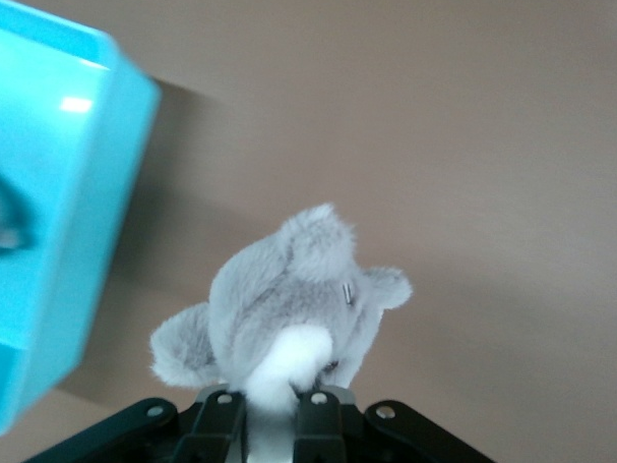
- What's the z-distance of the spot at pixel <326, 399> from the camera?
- 0.118 meters.
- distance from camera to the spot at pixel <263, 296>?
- 0.140 meters.
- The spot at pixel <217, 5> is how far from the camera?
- 0.361 meters.
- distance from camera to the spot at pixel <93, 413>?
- 0.406 meters.
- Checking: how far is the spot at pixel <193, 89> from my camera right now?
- 0.370 meters.
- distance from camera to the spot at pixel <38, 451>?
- 0.414 meters.
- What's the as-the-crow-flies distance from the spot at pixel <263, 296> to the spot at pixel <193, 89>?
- 0.293 meters.
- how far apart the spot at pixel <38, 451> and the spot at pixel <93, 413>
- 0.077 meters.
